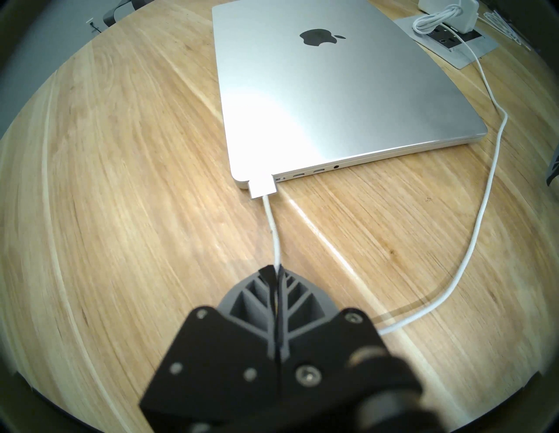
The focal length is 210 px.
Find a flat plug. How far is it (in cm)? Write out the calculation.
Location: (261, 189)
Endpoints: (248, 188), (274, 181)
Apparent size = sqrt((274 - 248)^2 + (188 - 181)^2) = 27 px
True size ≈ 1.8 cm
Depth = focal length * true size / apparent size = 210 * 1.8 / 27 = 14.0 cm
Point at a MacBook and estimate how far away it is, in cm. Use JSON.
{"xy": [317, 100], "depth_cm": 16.5}
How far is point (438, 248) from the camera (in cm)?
13.4
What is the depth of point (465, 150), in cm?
16.0
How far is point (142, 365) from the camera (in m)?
0.121
